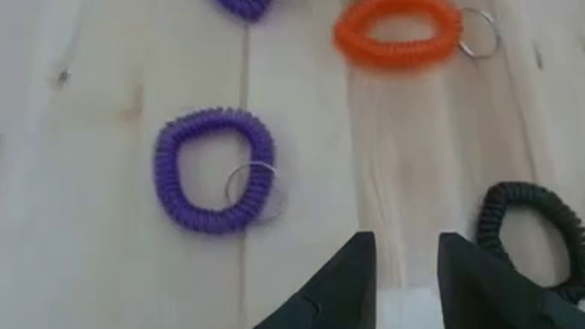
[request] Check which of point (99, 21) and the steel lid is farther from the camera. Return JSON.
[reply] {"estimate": null}
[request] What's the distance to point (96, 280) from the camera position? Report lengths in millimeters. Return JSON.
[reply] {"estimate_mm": 185}
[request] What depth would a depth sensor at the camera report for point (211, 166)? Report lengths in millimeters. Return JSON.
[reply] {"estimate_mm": 201}
